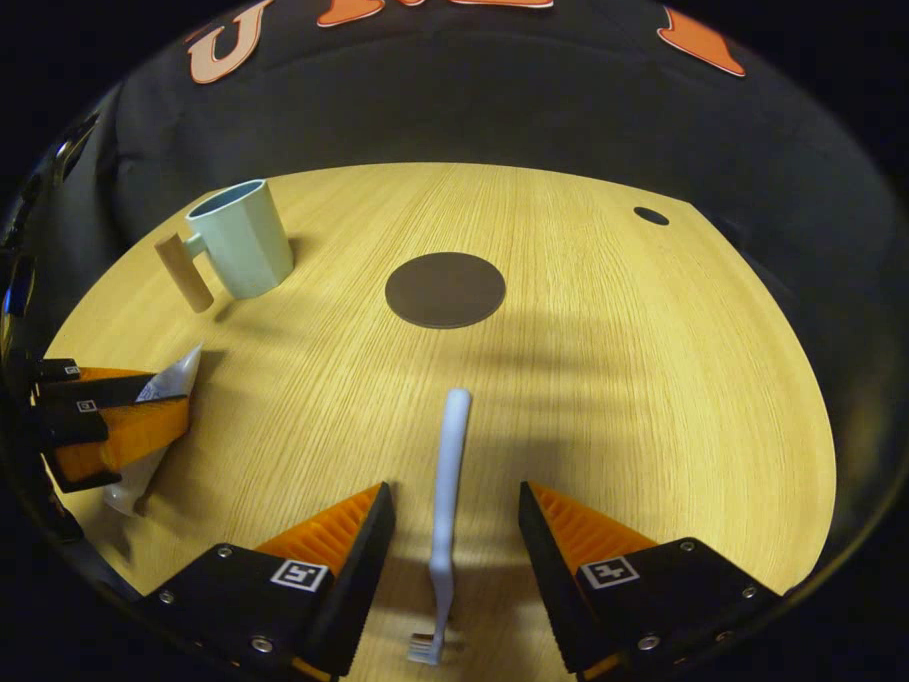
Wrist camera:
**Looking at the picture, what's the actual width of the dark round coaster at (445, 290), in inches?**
That'd be about 3.6 in.

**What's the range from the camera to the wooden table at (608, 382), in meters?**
Its depth is about 0.181 m.

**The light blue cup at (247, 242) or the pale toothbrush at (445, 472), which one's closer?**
That would be the pale toothbrush.

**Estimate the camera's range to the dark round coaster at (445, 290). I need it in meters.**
That's 0.235 m.

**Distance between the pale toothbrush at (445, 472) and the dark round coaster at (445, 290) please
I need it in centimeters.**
That's roughly 14.8 cm.

